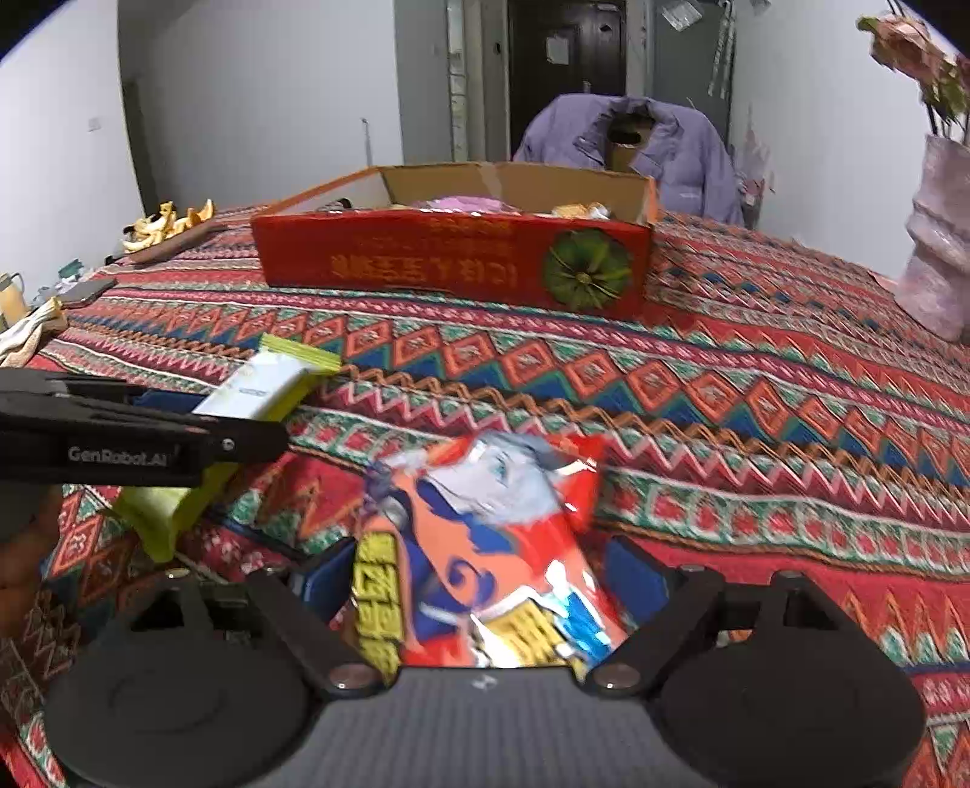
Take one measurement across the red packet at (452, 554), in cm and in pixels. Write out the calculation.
True span ≈ 6.2 cm
Endpoints: (356, 555), (582, 553)
Apparent span = √((582 - 356)² + (555 - 553)²) = 226 px
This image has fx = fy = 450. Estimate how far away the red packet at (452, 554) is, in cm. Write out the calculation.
Distance from the camera = focal length · true span / apparent span = 450 · 6.2 / 226 = 12.3 cm
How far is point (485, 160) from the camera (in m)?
3.693
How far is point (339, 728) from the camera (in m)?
0.044
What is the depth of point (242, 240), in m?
0.507
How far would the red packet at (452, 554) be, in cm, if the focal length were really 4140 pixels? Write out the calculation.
Distance from the camera = focal length · true span / apparent span = 4140 · 6.2 / 226 = 113.6 cm
